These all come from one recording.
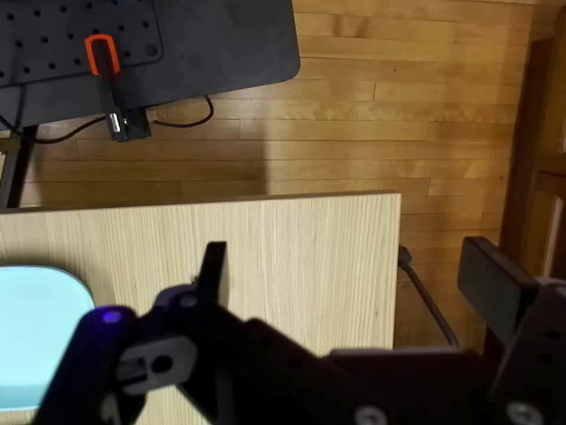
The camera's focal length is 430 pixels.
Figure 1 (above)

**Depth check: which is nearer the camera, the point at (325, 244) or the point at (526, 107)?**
point at (325, 244)

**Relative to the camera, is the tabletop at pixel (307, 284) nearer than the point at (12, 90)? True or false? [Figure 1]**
false

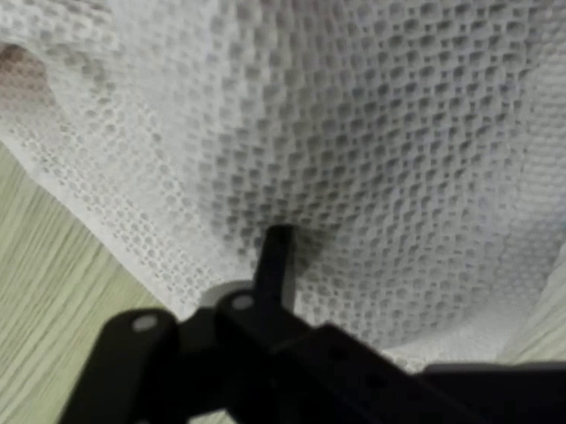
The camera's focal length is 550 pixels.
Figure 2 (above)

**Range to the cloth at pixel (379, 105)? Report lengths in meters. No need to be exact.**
0.13

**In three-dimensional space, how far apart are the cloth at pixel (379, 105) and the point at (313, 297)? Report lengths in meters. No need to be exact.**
0.06

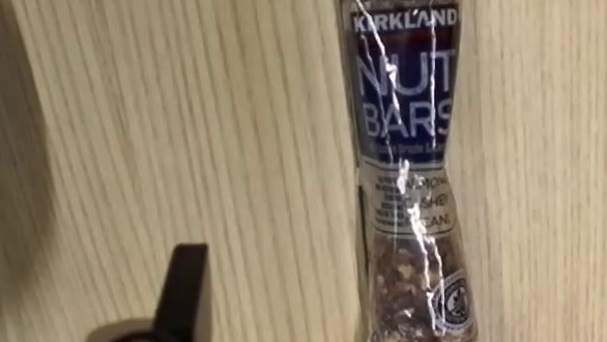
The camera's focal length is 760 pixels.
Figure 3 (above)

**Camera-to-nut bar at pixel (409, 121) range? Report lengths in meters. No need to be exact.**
0.22

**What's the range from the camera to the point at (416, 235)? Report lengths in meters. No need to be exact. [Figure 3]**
0.23

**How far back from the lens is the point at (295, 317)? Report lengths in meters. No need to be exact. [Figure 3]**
0.27

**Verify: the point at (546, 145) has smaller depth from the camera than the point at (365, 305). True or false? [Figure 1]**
false

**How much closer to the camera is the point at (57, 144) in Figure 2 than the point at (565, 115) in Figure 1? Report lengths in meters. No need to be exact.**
0.96

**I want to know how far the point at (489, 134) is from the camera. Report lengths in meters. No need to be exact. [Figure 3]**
0.25

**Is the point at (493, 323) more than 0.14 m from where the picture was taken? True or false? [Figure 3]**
true

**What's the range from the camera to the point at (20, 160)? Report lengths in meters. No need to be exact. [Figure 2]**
0.26

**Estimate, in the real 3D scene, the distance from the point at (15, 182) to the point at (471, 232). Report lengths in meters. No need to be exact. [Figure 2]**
0.22

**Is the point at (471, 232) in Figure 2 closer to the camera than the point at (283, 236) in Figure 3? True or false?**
true

